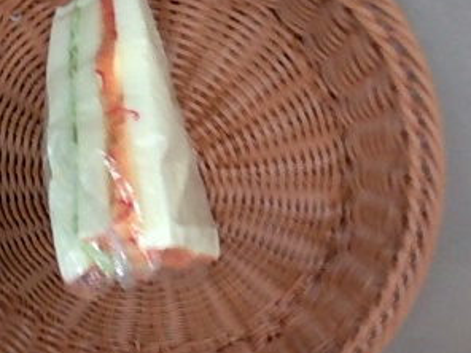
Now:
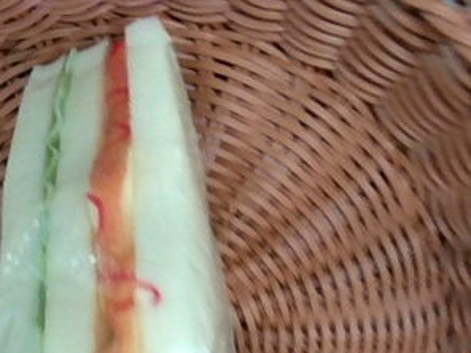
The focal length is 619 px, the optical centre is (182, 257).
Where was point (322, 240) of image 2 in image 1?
[251, 102]
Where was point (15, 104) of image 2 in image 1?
[47, 34]
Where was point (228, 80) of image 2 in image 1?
[179, 4]
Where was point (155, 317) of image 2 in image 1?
[136, 124]
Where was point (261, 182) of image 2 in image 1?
[208, 67]
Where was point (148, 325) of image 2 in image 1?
[132, 128]
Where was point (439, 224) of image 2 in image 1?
[329, 85]
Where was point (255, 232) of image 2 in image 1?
[207, 101]
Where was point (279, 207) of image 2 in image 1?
[220, 83]
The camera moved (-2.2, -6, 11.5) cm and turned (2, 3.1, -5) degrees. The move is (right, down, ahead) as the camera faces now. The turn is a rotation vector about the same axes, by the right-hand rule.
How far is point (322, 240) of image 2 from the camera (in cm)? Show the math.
Same point in image 1: (251, 102)
Lens distortion: small
With the camera's turn undone = (251, 102) rotated by (-2, -3.1, 5) degrees = (229, 131)
Disparity in y = 131 - 240 = -109 px
Pixels from centre = 131 - 257 = -126 px
Depth = (focal length * move down - pixels from centre * move ahead) / disparity = (619 * (-6) - (-126) * 11.5) / (-109) = (-3714 - (-1449)) / (-109) = -2265 / (-109) = 20.8 cm
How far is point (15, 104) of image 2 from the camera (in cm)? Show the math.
Same point in image 1: (47, 34)
Lens distortion: small
With the camera's turn undone = (47, 34) rotated by (-2, -3.1, 5) degrees = (33, 43)
Disparity in y = 43 - 104 = -61 px
Pixels from centre = 43 - 257 = -214 px
Depth = (focal length * move down - pixels from centre * move ahead) / disparity = (619 * (-6) - (-214) * 11.5) / (-61) = (-3714 - (-2461)) / (-61) = -1253 / (-61) = 20.5 cm
